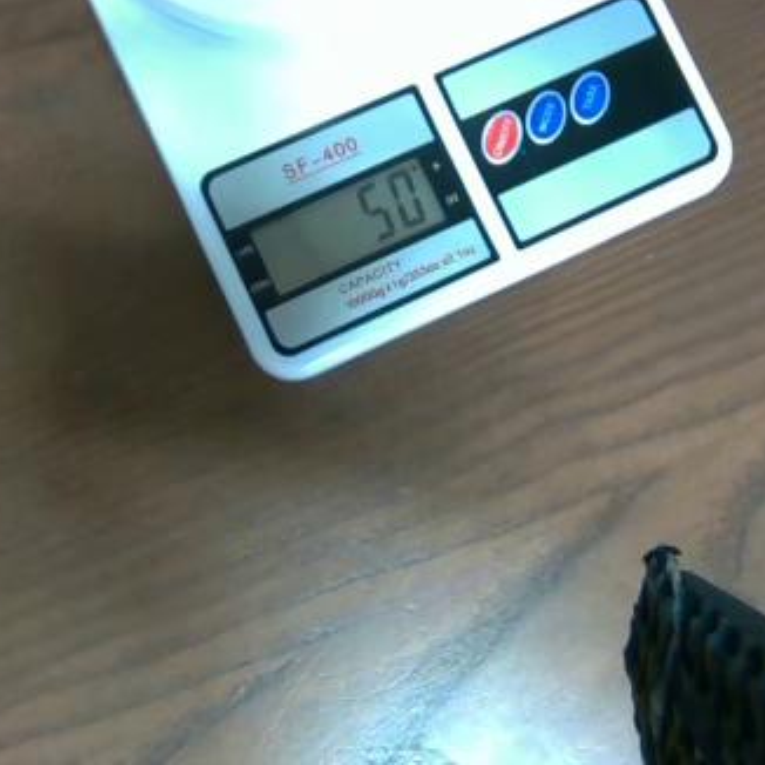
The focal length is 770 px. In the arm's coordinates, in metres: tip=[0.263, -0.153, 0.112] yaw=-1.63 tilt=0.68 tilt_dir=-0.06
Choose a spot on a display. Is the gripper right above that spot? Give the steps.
Display: pixel (381, 212)
Spot straight below the gripper: (300, 560)
Error right in the picture ≈ 0.020 m
Error up in the picture ≈ 0.094 m
Picture right, in the arm's axes = (cos(yaw), sin(yaw)) = (cos(-1.63), sin(-1.63)) = (-0.059, -0.998)
Picture up, in the arm's axes = (-sin(yaw), cos(yaw)) = (0.998, -0.059)
Move = error right · picture right + error up · picture up = 0.020 · (-0.059, -0.998) + 0.094 · (0.998, -0.059) = (0.093, -0.026) m
Goal = tip + move = (0.263, -0.153) + (0.093, -0.026) = (0.356, -0.179) m
Length of the move = √(0.093² + (-0.026)²) = 0.097 m
Lined up (within 0.02 m)? 0.097 ≥ 0.02, so no
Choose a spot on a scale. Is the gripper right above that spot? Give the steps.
Scale: pixel (423, 97)
Spot straight below the gripper: (300, 560)
Error right in the picture ≈ 0.032 m
Error up in the picture ≈ 0.128 m
Picture right, in the arm's axes = (cos(yaw), sin(yaw)) = (cos(-1.63), sin(-1.63)) = (-0.059, -0.998)
Picture up, in the arm's axes = (-sin(yaw), cos(yaw)) = (0.998, -0.059)
Move = error right · picture right + error up · picture up = 0.032 · (-0.059, -0.998) + 0.128 · (0.998, -0.059) = (0.126, -0.039) m
Goal = tip + move = (0.263, -0.153) + (0.126, -0.039) = (0.389, -0.192) m
Length of the move = √(0.126² + (-0.039)²) = 0.132 m
Lined up (within 0.02 m)? 0.132 ≥ 0.02, so no
